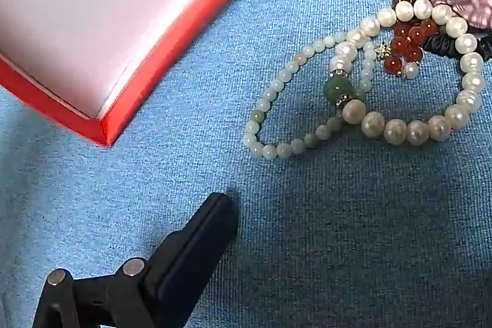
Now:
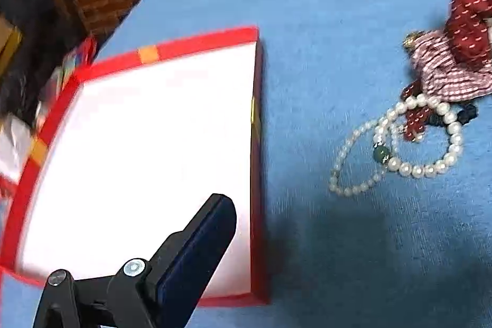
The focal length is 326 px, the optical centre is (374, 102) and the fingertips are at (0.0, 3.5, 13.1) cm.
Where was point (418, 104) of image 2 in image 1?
[417, 14]
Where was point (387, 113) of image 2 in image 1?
[363, 23]
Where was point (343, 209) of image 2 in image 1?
[259, 176]
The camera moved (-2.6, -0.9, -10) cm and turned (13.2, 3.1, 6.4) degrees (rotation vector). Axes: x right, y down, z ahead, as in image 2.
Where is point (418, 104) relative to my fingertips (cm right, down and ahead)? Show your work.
In image 1: (417, 14)
Lens distortion: small
Corrected for the turn = (417, 14) rotated by (-13.2, -3.1, -6.4) degrees = (392, 88)
Parallax in x = 392 - 418 = -26 px
Pixels from centre = 392 - 374 = 18 px
Depth = (focal length * move right - pixels from centre * move ahead) / parallax = (326 * (-2.6) - 18 * (-10)) / (-26) = (-847.6 - (-180)) / (-26) = -667.6 / (-26) = 25.7 cm
Right of the camera = (x - centre x) * depth / focal length = (418 - 374) * 25.7 / 326 = 3.5 cm
Down from the camera = (y - centre y) * depth / focal length = (104 - 102) * 25.7 / 326 = 0.2 cm
From the fingertips = (right, down, depth) - fingertips = (3.5, 0.2, 25.7) - (0.0, 3.5, 13.1) = (3.5, -3.3, 12.6) cm
Between the fingers? no
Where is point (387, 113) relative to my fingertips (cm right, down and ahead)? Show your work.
In image 1: (363, 23)
Lens distortion: small
Corrected for the turn = (363, 23) rotated by (-13.2, -3.1, -6.4) degrees = (341, 102)
Parallax in x = 341 - 387 = -46 px
Pixels from centre = 341 - 374 = -33 px
Depth = (focal length * move right - pixels from centre * move ahead) / parallax = (326 * (-2.6) - (-33) * (-10)) / (-46) = (-847.6 - 330) / (-46) = -1177.6 / (-46) = 25.6 cm
Right of the camera = (x - centre x) * depth / focal length = (387 - 374) * 25.6 / 326 = 1.0 cm
Down from the camera = (y - centre y) * depth / focal length = (113 - 102) * 25.6 / 326 = 0.9 cm
From the fingertips = (right, down, depth) - fingertips = (1.0, 0.9, 25.6) - (0.0, 3.5, 13.1) = (1.0, -2.6, 12.5) cm
Between the fingers? no
